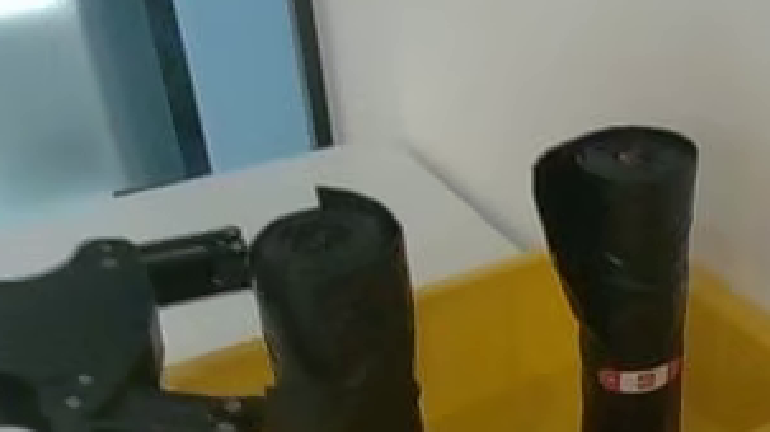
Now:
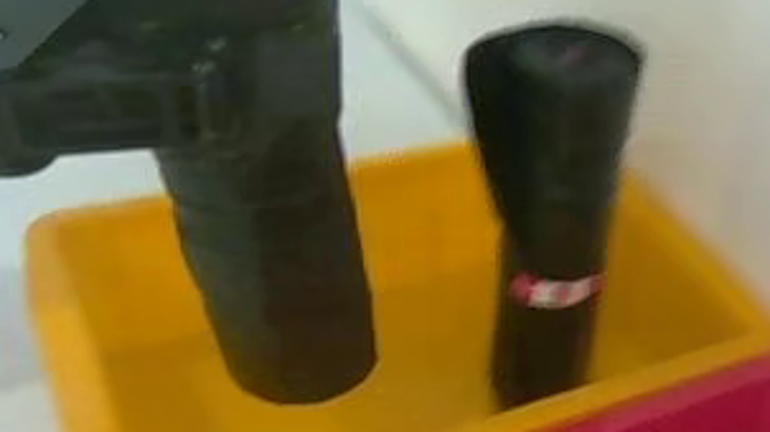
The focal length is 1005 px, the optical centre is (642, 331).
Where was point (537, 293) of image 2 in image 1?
[624, 382]
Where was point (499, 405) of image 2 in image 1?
out of view
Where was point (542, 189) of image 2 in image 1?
[619, 283]
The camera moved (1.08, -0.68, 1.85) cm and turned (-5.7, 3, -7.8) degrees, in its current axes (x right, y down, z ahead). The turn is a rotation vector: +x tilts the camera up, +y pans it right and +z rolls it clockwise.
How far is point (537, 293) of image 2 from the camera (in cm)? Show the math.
In image 1: (624, 382)
Lens distortion: small
Without the rotation = (624, 382) rotated by (5.7, -3, 7.8) degrees = (571, 276)
Shift in x = 571 - 537 = 34 px
Pixels from centre = 571 - 642 = -71 px
Depth = (focal length · move right - pixels from centre · move ahead) / shift = (1005 · 1.08 - (-71) · 1.85) / 34 = (1085.4 - (-131.35)) / 34 = 1216.75 / 34 = 35.8 cm
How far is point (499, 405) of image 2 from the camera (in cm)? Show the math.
In image 1: out of view, so can't triangulate
Depth ≈ 41.7 cm
